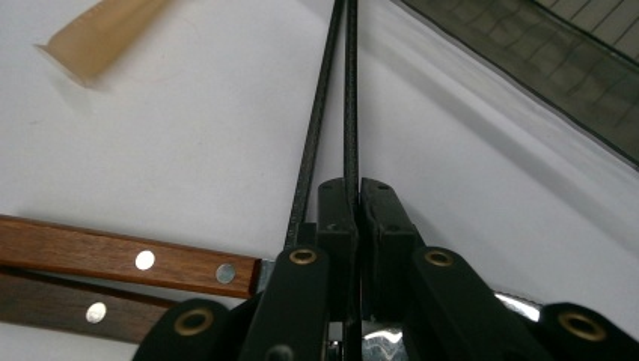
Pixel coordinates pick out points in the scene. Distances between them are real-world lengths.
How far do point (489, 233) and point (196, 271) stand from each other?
0.320ft

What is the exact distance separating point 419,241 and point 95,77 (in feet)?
0.500

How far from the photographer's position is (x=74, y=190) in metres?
0.123

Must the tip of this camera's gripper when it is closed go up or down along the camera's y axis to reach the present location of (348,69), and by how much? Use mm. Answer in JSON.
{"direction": "up", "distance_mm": 52}

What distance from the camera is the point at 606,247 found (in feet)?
0.354

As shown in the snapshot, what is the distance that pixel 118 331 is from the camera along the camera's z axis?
0.097 meters

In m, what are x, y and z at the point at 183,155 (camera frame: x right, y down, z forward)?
(-0.053, -0.010, 0.127)

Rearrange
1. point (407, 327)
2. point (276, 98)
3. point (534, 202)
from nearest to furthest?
1. point (407, 327)
2. point (534, 202)
3. point (276, 98)

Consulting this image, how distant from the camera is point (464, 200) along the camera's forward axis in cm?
11.6

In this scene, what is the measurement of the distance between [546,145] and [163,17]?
0.177 m

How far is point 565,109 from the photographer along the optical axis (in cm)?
12.6

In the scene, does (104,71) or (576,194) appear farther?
(104,71)

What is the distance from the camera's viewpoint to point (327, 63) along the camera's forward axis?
0.457 ft

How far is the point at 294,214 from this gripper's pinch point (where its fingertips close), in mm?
18

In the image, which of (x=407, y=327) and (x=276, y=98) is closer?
(x=407, y=327)

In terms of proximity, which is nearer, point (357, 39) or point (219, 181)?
point (219, 181)

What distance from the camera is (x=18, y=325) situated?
0.108m

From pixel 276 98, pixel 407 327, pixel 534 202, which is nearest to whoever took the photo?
pixel 407 327

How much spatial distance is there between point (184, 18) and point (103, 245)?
0.362ft

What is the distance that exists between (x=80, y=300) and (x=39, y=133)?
0.078 metres

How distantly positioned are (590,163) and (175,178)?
6.10 inches

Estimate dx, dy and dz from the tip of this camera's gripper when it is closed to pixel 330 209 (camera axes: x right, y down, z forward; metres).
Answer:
(-0.006, 0.001, -0.031)

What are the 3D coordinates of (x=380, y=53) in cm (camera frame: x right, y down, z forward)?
(2.7, -5.6, 14.3)

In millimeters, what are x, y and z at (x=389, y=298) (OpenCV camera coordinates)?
(16, 26, 72)

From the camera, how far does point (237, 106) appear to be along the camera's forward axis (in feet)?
0.443

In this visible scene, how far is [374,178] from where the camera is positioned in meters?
0.115

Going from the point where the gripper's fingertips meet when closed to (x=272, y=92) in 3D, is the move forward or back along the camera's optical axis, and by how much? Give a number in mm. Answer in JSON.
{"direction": "forward", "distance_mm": 24}
